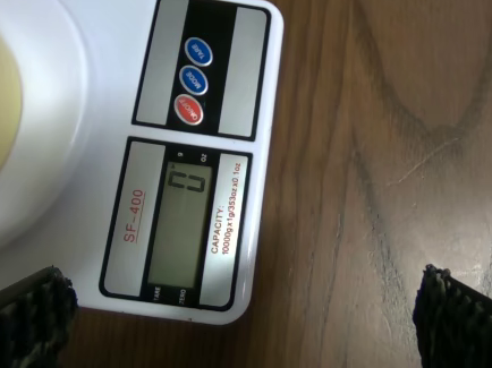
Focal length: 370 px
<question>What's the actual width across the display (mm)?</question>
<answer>roughly 20mm</answer>
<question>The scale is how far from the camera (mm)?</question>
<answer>roughly 158mm</answer>
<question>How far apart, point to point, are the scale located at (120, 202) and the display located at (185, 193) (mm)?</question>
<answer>roughly 28mm</answer>
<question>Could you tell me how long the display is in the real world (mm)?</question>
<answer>roughly 52mm</answer>
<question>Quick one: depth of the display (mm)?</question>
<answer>roughly 160mm</answer>
